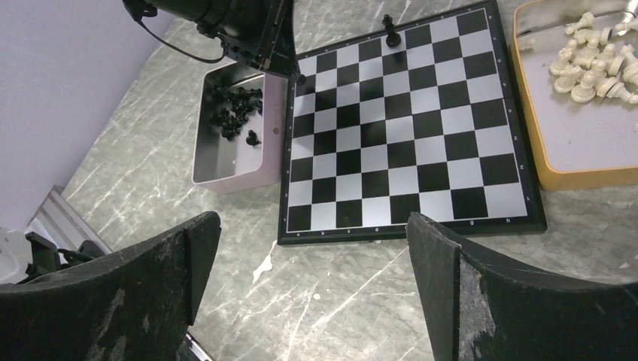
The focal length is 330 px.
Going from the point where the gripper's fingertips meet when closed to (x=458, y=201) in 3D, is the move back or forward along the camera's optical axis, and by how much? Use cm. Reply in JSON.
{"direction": "forward", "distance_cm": 17.9}

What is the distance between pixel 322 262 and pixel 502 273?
0.321 meters

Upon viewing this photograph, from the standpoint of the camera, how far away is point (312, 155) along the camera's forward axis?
1.374ft

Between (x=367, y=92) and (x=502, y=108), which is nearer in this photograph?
(x=502, y=108)

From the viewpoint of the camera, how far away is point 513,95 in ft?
1.128

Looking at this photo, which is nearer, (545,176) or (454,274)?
(454,274)

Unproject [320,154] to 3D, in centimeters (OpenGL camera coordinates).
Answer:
(-0.6, 3.1, -41.4)

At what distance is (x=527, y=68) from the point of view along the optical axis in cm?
36.2

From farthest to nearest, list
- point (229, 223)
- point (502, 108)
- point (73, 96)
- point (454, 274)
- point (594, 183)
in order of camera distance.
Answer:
point (73, 96), point (229, 223), point (502, 108), point (594, 183), point (454, 274)

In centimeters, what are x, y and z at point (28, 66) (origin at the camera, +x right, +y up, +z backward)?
(-51.5, 19.5, -56.1)

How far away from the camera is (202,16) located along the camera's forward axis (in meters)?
0.295

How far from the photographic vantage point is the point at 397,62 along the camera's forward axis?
0.413 m

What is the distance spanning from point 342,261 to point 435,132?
179 millimetres

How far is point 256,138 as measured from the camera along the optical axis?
0.484 m

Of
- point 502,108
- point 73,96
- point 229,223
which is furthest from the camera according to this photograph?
point 73,96

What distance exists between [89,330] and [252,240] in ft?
1.213

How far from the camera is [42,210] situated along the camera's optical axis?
656 millimetres

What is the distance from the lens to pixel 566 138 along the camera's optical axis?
0.323 m

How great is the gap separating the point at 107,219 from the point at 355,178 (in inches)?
18.22

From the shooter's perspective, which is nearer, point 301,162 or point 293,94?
point 301,162

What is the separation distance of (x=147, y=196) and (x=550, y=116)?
0.580m

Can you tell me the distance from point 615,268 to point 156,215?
57.3cm

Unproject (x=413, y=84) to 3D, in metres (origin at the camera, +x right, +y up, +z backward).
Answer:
(0.107, 0.114, -0.394)

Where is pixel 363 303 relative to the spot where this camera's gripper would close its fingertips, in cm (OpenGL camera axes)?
(4.7, -11.5, -20.0)

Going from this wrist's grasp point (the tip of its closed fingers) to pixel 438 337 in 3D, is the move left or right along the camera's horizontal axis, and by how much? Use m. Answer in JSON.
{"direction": "right", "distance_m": 0.044}

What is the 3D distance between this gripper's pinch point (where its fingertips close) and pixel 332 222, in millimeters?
230

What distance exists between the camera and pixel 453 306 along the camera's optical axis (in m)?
0.095
